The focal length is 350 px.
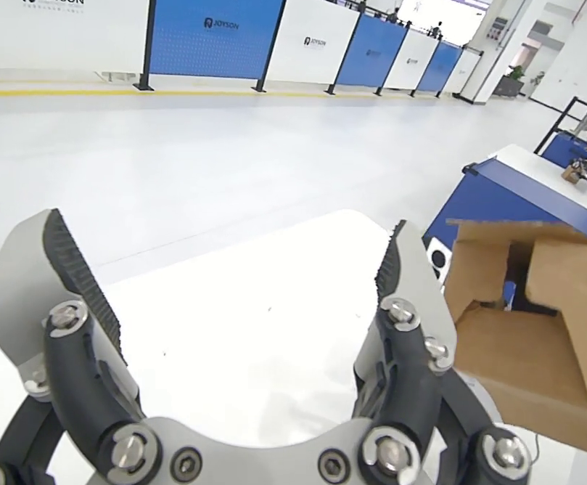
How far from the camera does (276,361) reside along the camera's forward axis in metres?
0.490

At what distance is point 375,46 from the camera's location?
4.690m

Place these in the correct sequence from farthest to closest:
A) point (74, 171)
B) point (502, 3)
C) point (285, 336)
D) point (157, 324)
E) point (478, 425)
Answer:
point (502, 3)
point (74, 171)
point (285, 336)
point (157, 324)
point (478, 425)

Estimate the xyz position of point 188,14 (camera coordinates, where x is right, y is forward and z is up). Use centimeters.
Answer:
(-89.4, 277.5, 195.5)

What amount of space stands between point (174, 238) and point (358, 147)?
2.351 meters

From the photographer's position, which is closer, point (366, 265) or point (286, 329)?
point (286, 329)

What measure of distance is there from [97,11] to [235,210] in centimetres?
188.1

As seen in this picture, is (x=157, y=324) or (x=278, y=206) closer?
(x=157, y=324)

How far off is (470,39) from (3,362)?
795.9 cm

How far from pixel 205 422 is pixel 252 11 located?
3.701m

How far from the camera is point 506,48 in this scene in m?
5.835

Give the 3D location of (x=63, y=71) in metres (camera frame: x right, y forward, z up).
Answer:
(-1.800, 2.449, 1.340)

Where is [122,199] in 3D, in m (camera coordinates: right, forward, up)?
(-0.879, 1.705, 0.220)

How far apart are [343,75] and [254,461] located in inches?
202.65

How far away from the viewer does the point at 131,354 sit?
41.9 centimetres

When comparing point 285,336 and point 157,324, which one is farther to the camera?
point 285,336

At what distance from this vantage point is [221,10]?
2.953 metres

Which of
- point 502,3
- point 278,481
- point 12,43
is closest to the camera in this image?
point 278,481

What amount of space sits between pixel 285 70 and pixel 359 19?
3.959ft

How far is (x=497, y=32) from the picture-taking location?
19.028 ft

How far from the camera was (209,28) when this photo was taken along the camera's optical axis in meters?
2.990

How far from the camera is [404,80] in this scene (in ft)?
18.426

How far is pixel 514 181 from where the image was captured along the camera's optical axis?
3.734 feet
